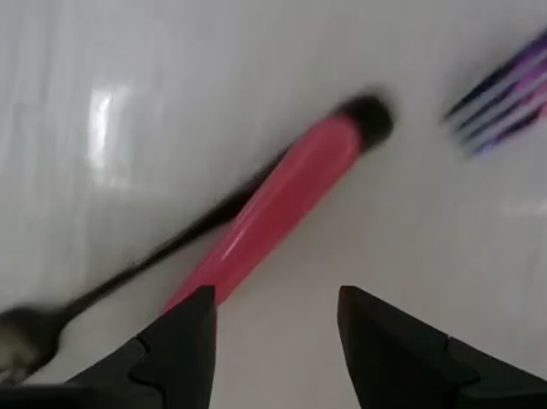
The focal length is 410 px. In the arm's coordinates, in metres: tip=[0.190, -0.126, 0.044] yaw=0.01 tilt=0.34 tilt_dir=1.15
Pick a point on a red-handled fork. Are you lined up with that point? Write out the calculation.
Red-handled fork: pixel (267, 208)
Where the gripper would land: (241, 271)
Error right in the picture ~ 0.011 m
Error up in the picture ~ 0.027 m
Picture right, in the arm's axes = (cos(yaw), sin(yaw)) = (cos(0.01), sin(0.01)) = (1.000, 0.010)
Picture up, in the arm's axes = (-sin(yaw), cos(yaw)) = (-0.010, 1.000)
Move = error right * picture right + error up * picture up = 0.011 * (1.000, 0.010) + 0.027 * (-0.010, 1.000) = (0.011, 0.027) m
Target = tip + move = (0.190, -0.126) + (0.011, 0.027) = (0.201, -0.099) m
Distance to move = sqrt(0.011**2 + 0.027**2) = 0.029 m
Lined up (within 0.02 m)? 0.029 >= 0.02, so no
